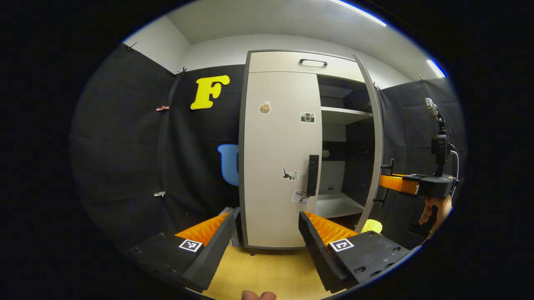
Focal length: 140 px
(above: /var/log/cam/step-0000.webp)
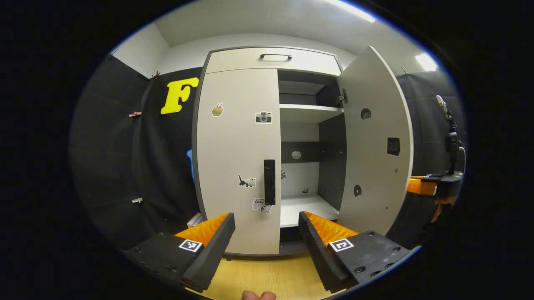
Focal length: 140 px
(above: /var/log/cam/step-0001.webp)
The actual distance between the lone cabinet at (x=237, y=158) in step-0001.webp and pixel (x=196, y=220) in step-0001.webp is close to 17.7 inches.
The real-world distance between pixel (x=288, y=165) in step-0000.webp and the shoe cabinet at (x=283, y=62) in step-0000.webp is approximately 17.2 inches.
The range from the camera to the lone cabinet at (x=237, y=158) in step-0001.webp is 14.5 inches.
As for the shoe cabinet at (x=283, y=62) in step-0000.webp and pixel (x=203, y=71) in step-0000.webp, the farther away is pixel (x=203, y=71) in step-0000.webp.
